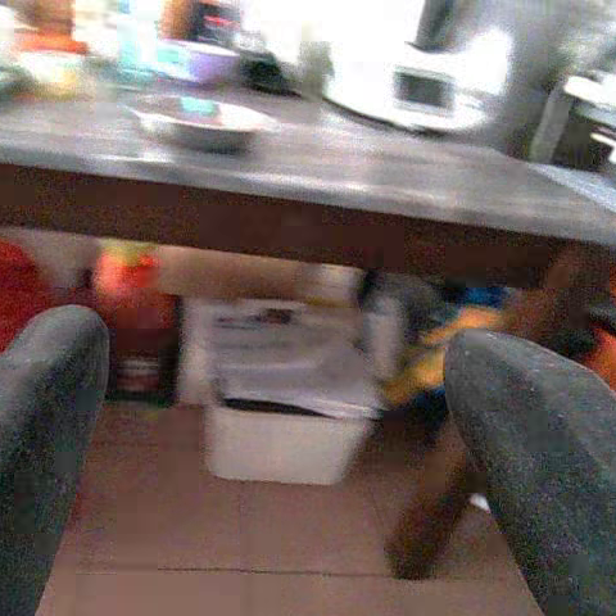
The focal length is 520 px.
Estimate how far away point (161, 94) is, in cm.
79.1
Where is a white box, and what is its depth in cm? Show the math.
Location: (285, 431)
Edge pixels: (204, 439), (354, 455)
Size in the image = √((354 - 204)² + (455 - 439)²) = 151 px
True size ≈ 29.7 cm
Depth = focal length × true size / size in the image = 520 × 29.7 / 151 = 102.3 cm
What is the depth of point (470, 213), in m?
0.510
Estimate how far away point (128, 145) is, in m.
0.512
